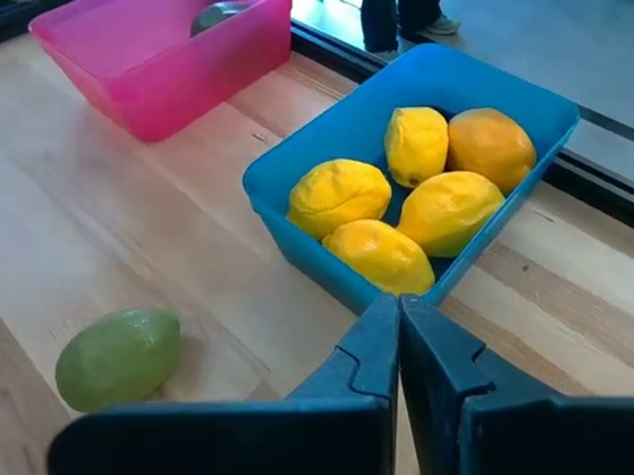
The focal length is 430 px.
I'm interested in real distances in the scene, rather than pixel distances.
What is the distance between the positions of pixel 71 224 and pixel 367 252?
0.22m

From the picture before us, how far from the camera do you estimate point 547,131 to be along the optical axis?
10.65 inches

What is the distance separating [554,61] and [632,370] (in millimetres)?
2038

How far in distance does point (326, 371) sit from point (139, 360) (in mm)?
185

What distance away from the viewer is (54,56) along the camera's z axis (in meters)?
0.36

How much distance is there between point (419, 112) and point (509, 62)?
6.191ft

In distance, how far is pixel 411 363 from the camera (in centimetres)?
8.4

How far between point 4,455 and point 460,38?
7.298 ft

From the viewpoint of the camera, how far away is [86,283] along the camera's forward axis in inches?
11.54

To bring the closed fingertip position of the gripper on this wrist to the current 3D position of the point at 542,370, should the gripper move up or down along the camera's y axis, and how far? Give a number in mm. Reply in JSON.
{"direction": "down", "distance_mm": 56}

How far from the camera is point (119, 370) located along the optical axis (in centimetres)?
21.7

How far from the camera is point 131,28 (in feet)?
1.41

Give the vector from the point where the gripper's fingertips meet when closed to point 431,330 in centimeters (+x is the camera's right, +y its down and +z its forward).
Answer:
(-0.1, -0.1, -2.8)

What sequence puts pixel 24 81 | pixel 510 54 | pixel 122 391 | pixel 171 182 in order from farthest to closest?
pixel 510 54, pixel 24 81, pixel 171 182, pixel 122 391

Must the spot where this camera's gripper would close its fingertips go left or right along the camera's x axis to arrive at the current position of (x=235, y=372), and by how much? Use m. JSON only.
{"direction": "left", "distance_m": 0.067}

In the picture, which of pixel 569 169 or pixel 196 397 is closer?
pixel 196 397

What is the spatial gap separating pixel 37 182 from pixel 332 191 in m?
0.24

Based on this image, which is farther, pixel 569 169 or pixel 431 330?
pixel 569 169

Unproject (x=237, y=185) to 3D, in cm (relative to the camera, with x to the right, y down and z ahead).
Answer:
(-5.9, -3.9, 33.2)

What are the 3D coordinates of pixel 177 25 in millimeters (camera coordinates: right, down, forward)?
(-143, -220, 459)

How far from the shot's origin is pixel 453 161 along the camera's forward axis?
0.937ft

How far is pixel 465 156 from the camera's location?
275 millimetres

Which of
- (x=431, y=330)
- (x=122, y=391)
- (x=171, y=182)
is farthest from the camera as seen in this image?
(x=171, y=182)

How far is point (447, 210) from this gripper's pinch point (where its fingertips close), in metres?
0.15

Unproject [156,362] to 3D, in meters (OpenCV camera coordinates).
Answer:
(-0.081, 0.064, 0.228)

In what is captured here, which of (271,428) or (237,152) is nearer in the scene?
(271,428)

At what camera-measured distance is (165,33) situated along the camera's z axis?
454 mm
